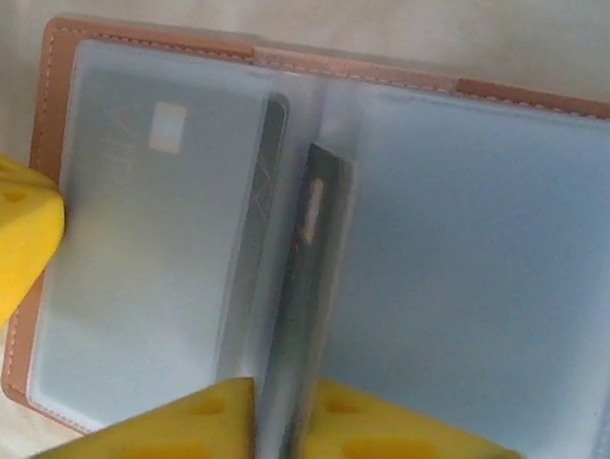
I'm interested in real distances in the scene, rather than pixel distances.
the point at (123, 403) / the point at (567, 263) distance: 104 mm
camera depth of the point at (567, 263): 104 mm
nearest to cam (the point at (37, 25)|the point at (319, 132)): The point at (319, 132)
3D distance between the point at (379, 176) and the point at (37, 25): 98 mm
